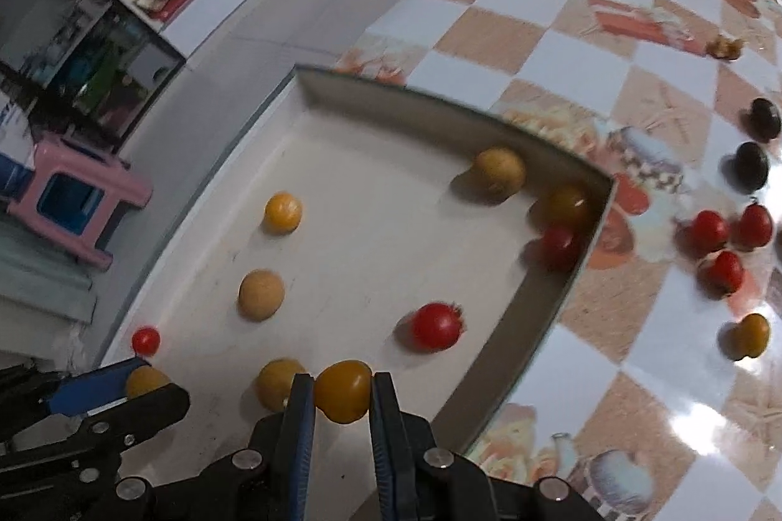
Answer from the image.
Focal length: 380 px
Compute the depth of the yellow fruit at pixel (340, 386) in camera coordinates. Measure in inches. Digits only.
4.6
To grasp the small orange fruit at pixel (284, 211), what opening width is needed? Measure in inches. Digits only.
0.8
How far does the camera sit from the small orange fruit at pixel (284, 211)? Measure in inches. Digits only.
8.3
Any idea how far the small orange fruit at pixel (284, 211) is from the yellow fruit at pixel (340, 386)? Measure in inches. Digits only.
4.9
